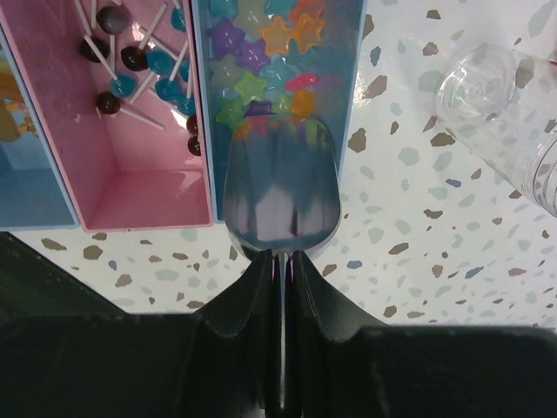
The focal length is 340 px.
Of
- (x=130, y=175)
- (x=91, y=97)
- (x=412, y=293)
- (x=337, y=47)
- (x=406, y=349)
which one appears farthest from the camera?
(x=412, y=293)

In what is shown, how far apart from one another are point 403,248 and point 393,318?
0.113 meters

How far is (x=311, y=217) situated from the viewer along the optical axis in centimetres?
13.2

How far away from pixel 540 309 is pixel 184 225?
1.495 ft

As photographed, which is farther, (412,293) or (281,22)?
(412,293)

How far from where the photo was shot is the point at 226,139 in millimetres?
236

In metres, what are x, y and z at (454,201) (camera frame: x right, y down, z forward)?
(0.152, -0.011, 0.306)

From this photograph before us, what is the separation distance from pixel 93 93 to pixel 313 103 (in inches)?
5.41

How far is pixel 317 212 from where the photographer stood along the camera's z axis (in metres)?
0.134

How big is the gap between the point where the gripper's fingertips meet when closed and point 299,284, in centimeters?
4.6

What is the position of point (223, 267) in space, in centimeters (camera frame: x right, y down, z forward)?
(-5.9, 5.0, 32.3)

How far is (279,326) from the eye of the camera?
0.099 meters

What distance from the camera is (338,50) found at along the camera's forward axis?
0.586 ft

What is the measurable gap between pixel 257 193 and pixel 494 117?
0.632 ft

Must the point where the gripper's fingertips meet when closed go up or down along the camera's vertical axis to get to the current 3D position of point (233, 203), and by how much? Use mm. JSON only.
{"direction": "up", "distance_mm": 22}

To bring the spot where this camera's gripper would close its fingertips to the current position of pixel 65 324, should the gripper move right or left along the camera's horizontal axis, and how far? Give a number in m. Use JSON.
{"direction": "left", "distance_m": 0.021}

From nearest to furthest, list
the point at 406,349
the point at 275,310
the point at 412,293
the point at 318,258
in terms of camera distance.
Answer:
the point at 406,349, the point at 275,310, the point at 318,258, the point at 412,293

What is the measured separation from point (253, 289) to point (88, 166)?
0.502ft

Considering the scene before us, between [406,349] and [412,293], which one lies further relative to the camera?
[412,293]

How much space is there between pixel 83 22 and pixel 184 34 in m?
0.053

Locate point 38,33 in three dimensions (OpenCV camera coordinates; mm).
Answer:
(-113, -83, 155)

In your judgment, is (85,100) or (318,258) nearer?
(85,100)

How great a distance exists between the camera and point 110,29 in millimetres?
187

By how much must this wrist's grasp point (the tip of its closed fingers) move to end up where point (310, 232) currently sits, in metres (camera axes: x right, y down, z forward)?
(0.011, -0.011, -0.019)

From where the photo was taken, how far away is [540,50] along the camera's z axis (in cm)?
23.4

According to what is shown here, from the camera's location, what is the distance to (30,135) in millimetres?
223

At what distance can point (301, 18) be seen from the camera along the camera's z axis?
197 millimetres
